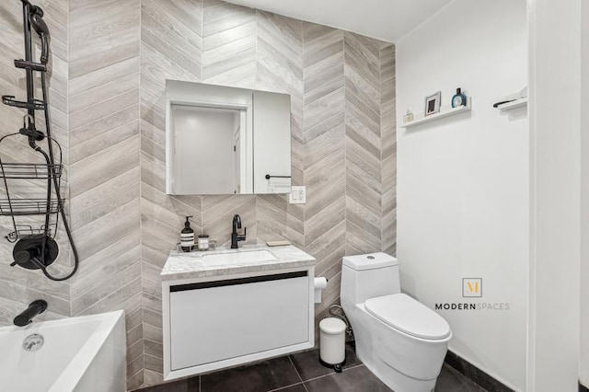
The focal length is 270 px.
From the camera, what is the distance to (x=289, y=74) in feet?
6.81

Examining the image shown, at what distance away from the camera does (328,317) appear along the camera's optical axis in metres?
2.21

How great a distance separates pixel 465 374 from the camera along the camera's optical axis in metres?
1.83

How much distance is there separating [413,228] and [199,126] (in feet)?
6.07

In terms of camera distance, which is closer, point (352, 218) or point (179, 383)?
point (179, 383)

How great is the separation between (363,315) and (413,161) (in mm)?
1286

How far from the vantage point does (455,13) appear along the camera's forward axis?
1.89m

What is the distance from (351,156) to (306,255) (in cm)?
98

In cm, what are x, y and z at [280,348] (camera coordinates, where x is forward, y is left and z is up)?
(157, 8, -88)

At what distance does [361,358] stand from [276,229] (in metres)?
1.15

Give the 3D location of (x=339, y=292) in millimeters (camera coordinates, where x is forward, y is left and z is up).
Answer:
(2246, -371, -799)

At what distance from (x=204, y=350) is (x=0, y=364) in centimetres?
100

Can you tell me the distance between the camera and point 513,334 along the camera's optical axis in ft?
5.17

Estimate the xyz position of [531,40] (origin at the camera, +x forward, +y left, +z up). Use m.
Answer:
(0.32, -0.28, 0.18)

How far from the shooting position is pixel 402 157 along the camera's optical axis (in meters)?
2.38

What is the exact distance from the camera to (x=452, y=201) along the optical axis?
1.93 meters

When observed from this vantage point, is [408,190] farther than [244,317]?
Yes

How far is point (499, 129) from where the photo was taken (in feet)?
5.34

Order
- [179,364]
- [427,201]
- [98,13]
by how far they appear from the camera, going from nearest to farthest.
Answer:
1. [179,364]
2. [98,13]
3. [427,201]

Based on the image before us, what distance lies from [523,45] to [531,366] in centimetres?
184

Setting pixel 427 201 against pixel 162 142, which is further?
pixel 427 201

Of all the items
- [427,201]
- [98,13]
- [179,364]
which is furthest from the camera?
[427,201]

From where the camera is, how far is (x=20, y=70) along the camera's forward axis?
4.87ft
